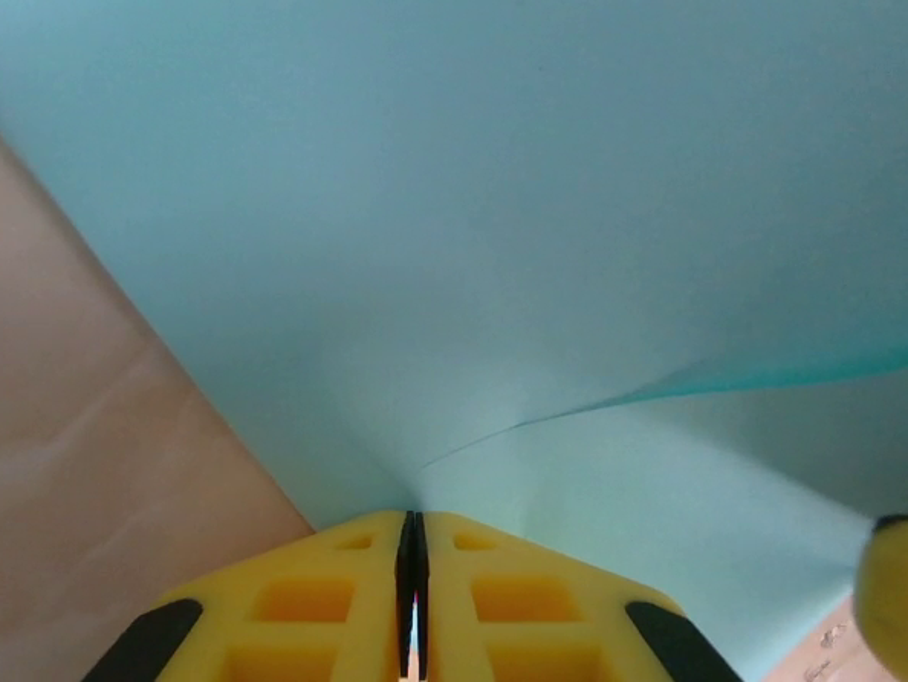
In the end effector frame, what up/down move lines me up with the paper located at column 465, row 178? Roughly is fine.

2in up

How far away along the pointing direction is the paper located at column 465, row 178 from the gripper fingertips? Roughly is fine.

1in

